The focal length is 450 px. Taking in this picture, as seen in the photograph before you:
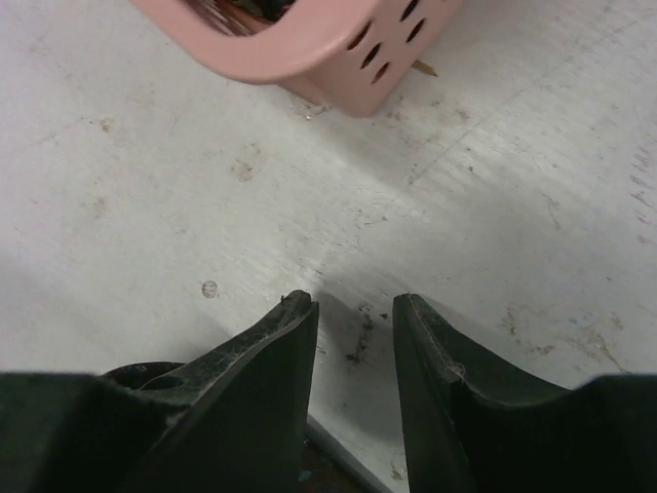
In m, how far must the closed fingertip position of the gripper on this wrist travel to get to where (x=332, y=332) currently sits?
0.02

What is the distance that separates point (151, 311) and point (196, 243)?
0.113 ft

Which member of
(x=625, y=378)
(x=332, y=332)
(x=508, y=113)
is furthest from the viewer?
(x=332, y=332)

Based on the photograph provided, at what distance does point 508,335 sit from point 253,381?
9.6 centimetres

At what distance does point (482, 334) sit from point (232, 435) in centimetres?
10.6

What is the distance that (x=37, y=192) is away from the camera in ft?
0.64

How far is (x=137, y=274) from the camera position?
182mm

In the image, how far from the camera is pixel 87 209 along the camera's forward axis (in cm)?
18.7

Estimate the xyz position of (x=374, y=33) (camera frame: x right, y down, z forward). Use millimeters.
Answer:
(10, -48, 99)

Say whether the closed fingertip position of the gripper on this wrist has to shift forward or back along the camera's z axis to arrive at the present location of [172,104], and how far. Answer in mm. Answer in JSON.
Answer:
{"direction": "forward", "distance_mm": 23}

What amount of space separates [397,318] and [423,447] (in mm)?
54

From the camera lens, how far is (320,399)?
0.532 ft

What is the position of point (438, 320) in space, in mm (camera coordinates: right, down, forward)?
(28, 19, 110)

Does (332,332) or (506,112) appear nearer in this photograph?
(506,112)

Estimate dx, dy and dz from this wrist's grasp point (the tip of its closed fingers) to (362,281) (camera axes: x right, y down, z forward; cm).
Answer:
(0.4, -0.6, 0.5)

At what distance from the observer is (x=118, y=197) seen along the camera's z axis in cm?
18.2

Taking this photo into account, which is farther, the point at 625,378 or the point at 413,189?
the point at 413,189

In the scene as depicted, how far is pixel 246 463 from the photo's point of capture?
0.07 m

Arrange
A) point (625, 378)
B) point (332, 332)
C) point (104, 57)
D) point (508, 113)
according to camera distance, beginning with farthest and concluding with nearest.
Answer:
point (104, 57)
point (332, 332)
point (508, 113)
point (625, 378)

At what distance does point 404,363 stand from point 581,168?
0.08 m

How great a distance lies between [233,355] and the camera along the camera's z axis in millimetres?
90

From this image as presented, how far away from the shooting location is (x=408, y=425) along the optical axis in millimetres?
112

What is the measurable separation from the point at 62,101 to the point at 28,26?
3.4 centimetres

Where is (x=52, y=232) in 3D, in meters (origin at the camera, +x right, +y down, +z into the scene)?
(-0.114, -0.006, 0.193)

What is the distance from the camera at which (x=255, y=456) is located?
0.234ft

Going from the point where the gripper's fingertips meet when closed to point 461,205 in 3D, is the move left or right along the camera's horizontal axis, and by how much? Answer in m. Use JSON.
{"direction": "right", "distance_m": 0.035}

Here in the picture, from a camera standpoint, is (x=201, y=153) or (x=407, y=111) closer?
(x=407, y=111)
